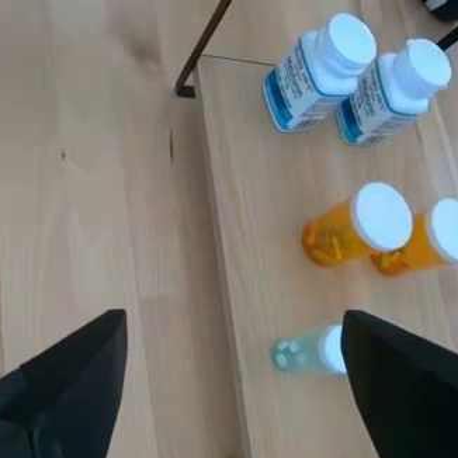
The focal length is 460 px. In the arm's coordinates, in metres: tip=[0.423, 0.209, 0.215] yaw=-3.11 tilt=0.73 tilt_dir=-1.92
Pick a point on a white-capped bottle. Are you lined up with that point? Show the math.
White-capped bottle: at (311, 82)
Going straight down, the gripper lands at: (102, 372)
Error right in the picture ≈ 0.120 m
Error up in the picture ≈ 0.193 m
Picture right, in the arm's axes = (cos(yaw), sin(yaw)) = (cos(-3.11), sin(-3.11)) = (-1.000, -0.032)
Picture up, in the arm's axes = (-sin(yaw), cos(yaw)) = (0.032, -1.000)
Move = error right · picture right + error up · picture up = 0.120 · (-1.000, -0.032) + 0.193 · (0.032, -1.000) = (-0.114, -0.197) m
Target = tip + move = (0.423, 0.209) + (-0.114, -0.197) = (0.309, 0.012) m
Length of the move = √((-0.114)² + (-0.197)²) = 0.228 m
Lined up (within 0.02 m)? 0.228 ≥ 0.02, so no
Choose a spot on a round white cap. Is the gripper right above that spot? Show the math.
Round white cap: at (423, 72)
Going straight down, the gripper lands at: (102, 372)
Error right in the picture ≈ 0.194 m
Error up in the picture ≈ 0.200 m
Picture right, in the arm's axes = (cos(yaw), sin(yaw)) = (cos(-3.11), sin(-3.11)) = (-1.000, -0.032)
Picture up, in the arm's axes = (-sin(yaw), cos(yaw)) = (0.032, -1.000)
Move = error right · picture right + error up · picture up = 0.194 · (-1.000, -0.032) + 0.200 · (0.032, -1.000) = (-0.188, -0.206) m
Target = tip + move = (0.423, 0.209) + (-0.188, -0.206) = (0.235, 0.003) m
Length of the move = √((-0.188)² + (-0.206)²) = 0.279 m
Lined up (within 0.02 m)? 0.279 ≥ 0.02, so no
